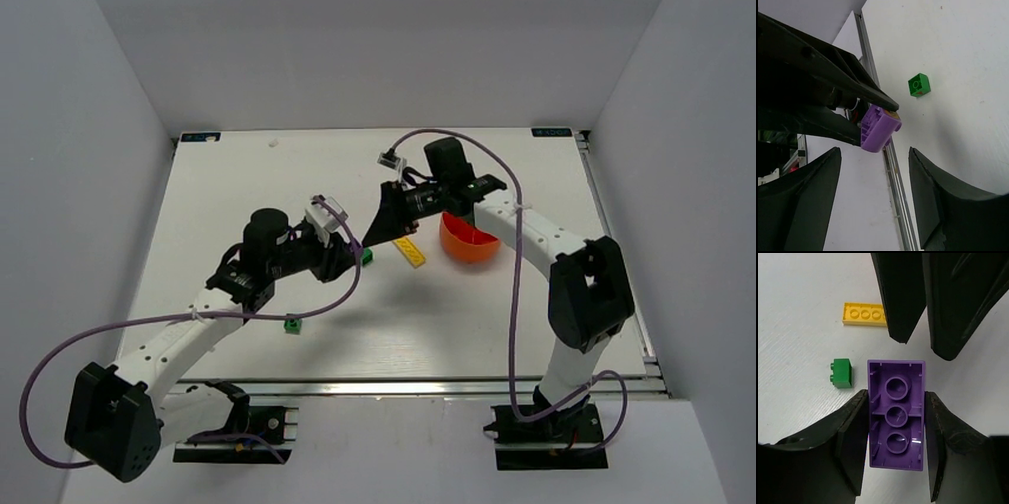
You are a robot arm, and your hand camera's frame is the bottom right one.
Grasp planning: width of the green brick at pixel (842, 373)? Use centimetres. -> 2.5
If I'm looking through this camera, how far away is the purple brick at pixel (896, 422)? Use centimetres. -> 13.4
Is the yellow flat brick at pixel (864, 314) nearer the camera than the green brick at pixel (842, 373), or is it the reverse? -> green brick
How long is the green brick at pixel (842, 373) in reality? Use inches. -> 1.6
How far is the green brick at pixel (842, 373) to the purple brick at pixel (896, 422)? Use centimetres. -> 18.8
